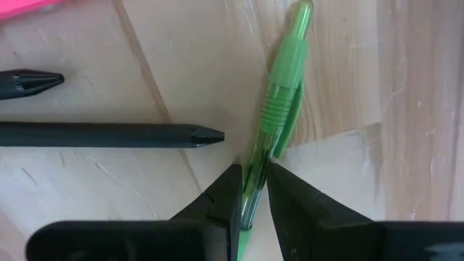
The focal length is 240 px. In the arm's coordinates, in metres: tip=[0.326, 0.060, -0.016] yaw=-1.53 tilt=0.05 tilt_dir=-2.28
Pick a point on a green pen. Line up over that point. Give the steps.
Green pen: pixel (279, 94)
Where the gripper would land: (255, 172)
Gap right in the picture ~ 0.007 m
Gap up in the picture ~ 0.039 m
Picture right, in the arm's axes = (cos(yaw), sin(yaw)) = (cos(-1.53), sin(-1.53)) = (0.041, -0.999)
Picture up, in the arm's axes = (-sin(yaw), cos(yaw)) = (0.999, 0.041)
Move = gap right * picture right + gap up * picture up = 0.007 * (0.041, -0.999) + 0.039 * (0.999, 0.041) = (0.039, -0.005) m
Target = tip + move = (0.326, 0.060) + (0.039, -0.005) = (0.365, 0.055) m
Length of the move = sqrt(0.039**2 + (-0.005)**2) = 0.039 m
Lined up to begin with (within 0.02 m)? 0.039 >= 0.02, so no
